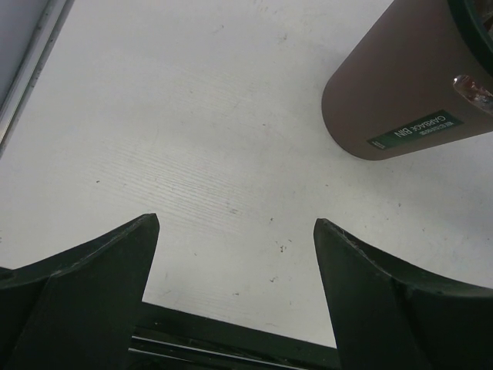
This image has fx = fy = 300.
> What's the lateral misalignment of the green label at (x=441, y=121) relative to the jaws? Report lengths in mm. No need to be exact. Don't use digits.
right: one hundred ninety-three millimetres
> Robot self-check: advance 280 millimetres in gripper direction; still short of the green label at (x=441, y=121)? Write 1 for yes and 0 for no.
0
